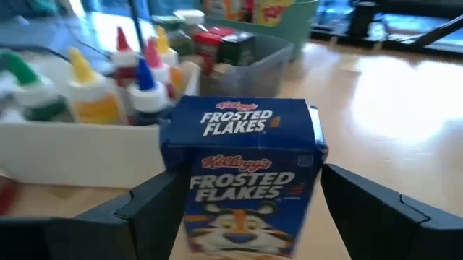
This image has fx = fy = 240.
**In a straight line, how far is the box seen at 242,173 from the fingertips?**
6 mm

